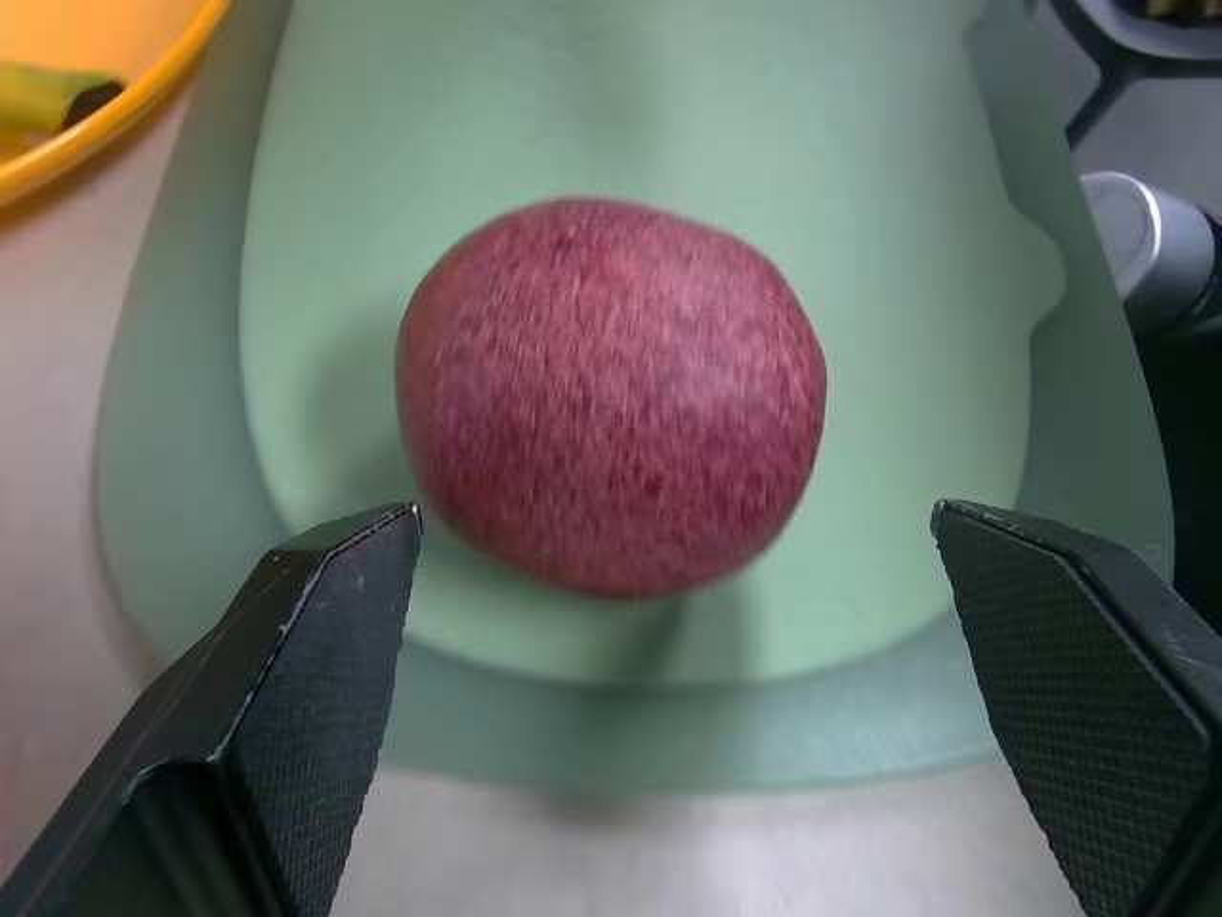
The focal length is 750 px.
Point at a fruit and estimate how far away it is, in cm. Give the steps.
Position in the image: (611, 447)
Edge pixels: (398, 346), (816, 451)
Apparent span = √((816 - 398)² + (451 - 346)²) = 431 px
Real span ≈ 5.6 cm
Depth = focal length × real span / apparent span = 750 × 5.6 / 431 = 9.7 cm
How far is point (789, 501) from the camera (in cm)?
10.0
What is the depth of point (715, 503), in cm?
9.4
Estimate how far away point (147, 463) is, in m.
0.128
